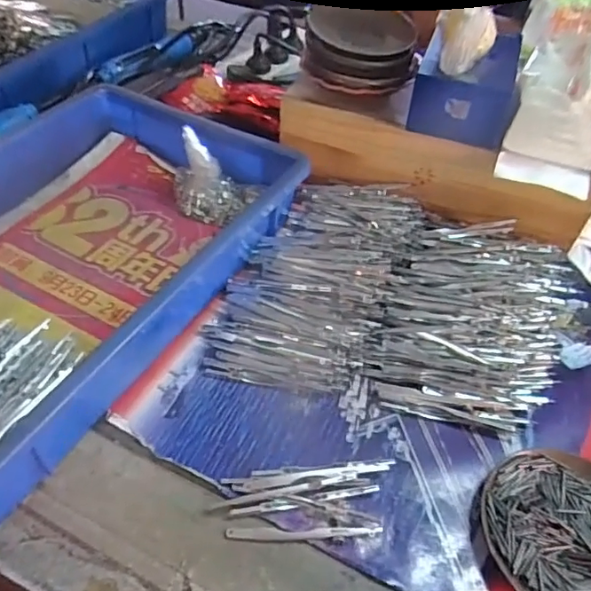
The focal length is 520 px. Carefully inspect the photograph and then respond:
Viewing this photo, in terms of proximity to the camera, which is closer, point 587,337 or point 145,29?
point 587,337

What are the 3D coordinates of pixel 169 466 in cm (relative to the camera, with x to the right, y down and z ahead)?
(-9.3, 12.5, 38.2)

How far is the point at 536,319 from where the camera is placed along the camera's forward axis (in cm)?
47.9

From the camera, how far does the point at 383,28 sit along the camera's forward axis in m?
0.589

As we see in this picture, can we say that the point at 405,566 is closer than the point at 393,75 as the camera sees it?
Yes

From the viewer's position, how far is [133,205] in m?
0.584

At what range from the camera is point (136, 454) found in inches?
15.27

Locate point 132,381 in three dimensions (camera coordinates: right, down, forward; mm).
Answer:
(-131, 69, 421)

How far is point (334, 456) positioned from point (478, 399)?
12.8 centimetres

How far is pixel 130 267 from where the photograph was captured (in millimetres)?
515

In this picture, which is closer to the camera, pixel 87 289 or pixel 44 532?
pixel 44 532

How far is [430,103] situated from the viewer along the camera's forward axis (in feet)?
1.672

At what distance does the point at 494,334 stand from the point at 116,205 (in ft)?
1.369

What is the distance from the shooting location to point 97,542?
0.344 meters

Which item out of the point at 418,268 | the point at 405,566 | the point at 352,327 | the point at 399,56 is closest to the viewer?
the point at 405,566

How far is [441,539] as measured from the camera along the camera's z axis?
35.5cm

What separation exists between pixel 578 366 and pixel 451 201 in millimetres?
220

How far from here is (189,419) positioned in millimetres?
410

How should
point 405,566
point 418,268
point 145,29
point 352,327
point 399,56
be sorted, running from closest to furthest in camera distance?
point 405,566, point 352,327, point 418,268, point 399,56, point 145,29

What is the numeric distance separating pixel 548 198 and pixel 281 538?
1.345 ft

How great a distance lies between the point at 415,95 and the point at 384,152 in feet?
0.235

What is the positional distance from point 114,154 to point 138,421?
36.0 cm

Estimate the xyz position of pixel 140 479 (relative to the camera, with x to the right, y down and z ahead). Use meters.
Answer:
(-0.112, 0.133, 0.376)
